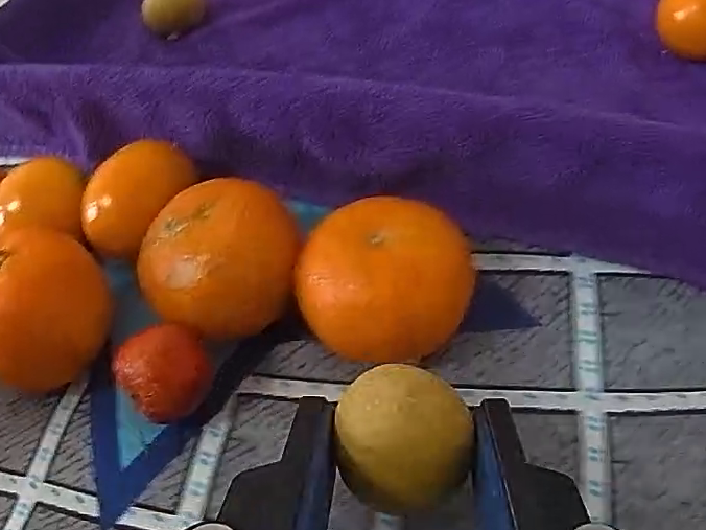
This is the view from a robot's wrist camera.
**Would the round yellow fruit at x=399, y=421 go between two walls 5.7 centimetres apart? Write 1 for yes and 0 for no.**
1

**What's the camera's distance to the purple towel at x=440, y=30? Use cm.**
Maybe 22.7 centimetres.

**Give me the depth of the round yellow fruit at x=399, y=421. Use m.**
Approximately 0.102 metres.

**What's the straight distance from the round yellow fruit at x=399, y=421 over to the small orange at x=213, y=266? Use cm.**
Approximately 6.1 centimetres.

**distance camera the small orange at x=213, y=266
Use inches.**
5.5 inches, roughly.

